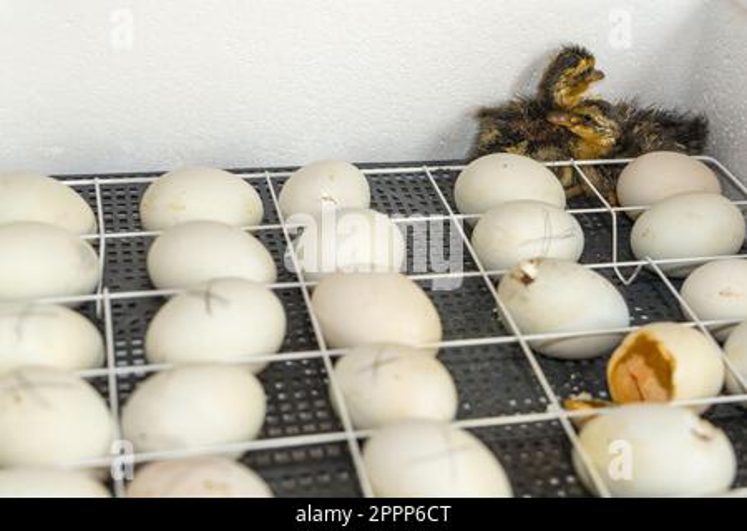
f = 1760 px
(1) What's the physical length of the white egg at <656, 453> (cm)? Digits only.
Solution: 6.3
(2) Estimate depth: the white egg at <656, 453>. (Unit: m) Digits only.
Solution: 0.709
